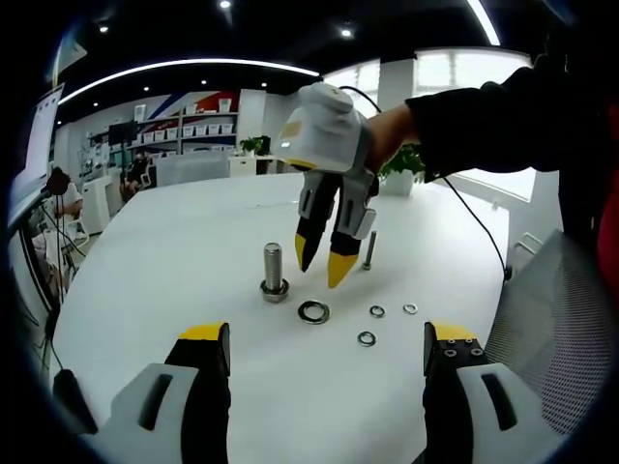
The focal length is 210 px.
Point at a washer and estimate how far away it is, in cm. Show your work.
Pixel: (310, 304)
Edge pixels: (298, 312), (330, 312)
Size in pixels = 330 - 298 = 32 px
Physical size ≈ 3.6 cm
Depth = focal length × physical size / size in pixels = 210 × 3.6 / 32 = 23.6 cm
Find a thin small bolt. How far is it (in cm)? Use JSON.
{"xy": [366, 265], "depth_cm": 31.2}
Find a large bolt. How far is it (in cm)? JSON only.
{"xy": [274, 287], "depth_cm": 22.6}
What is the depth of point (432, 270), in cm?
32.0
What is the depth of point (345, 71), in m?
3.405
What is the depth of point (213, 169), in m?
1.039
